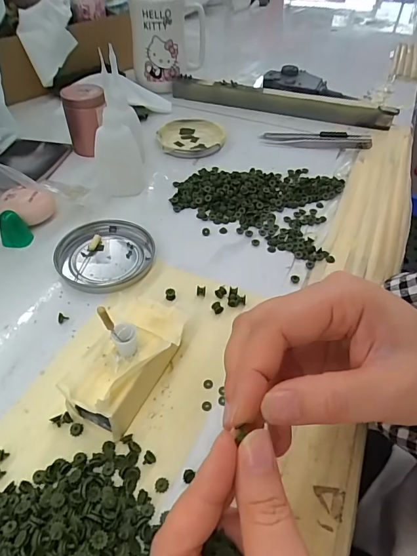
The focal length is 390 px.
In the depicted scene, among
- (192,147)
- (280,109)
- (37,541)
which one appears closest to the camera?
(37,541)

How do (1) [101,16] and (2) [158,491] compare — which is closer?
(2) [158,491]

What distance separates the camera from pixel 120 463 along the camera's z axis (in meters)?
0.21

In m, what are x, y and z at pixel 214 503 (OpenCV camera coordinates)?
(0.002, 0.081, 0.141)

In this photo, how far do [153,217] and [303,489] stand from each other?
0.26 metres

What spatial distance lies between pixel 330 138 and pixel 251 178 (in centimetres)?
14.3

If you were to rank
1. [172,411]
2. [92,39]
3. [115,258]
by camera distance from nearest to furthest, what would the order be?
[172,411] → [115,258] → [92,39]

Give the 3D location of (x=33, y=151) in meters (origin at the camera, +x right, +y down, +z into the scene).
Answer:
(-0.197, -0.142, 0.442)

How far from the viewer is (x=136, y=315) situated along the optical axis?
24.7 centimetres

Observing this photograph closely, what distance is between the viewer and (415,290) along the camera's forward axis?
0.727 feet

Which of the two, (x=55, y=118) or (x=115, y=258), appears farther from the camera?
(x=55, y=118)

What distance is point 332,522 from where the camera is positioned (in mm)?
200

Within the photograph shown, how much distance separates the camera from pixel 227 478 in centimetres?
14.5

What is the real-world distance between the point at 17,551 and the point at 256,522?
0.12 meters

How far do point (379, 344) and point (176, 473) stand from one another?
127 mm

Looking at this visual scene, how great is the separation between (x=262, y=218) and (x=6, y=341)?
235 mm

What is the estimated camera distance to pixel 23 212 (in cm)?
34.9

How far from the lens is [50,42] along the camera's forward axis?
51.9cm

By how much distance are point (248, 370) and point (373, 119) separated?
1.479 ft

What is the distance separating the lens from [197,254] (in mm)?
342

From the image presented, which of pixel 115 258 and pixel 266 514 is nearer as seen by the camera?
pixel 266 514

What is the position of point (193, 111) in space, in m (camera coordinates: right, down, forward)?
(-0.020, -0.221, 0.524)

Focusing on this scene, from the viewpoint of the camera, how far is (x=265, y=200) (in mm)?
383
